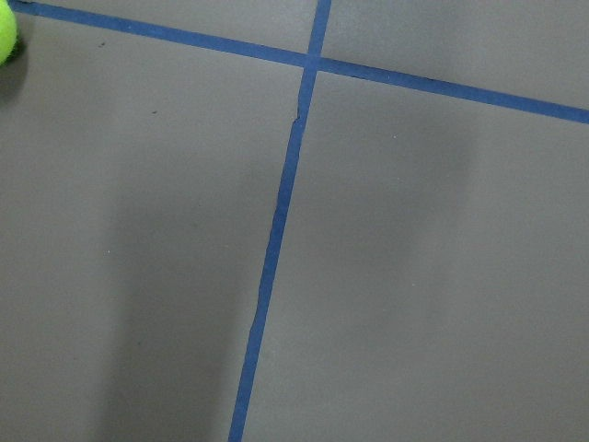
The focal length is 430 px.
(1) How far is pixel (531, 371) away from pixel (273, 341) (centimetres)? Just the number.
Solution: 20
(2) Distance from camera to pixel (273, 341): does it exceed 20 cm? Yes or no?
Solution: yes
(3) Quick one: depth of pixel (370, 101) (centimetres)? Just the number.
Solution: 32
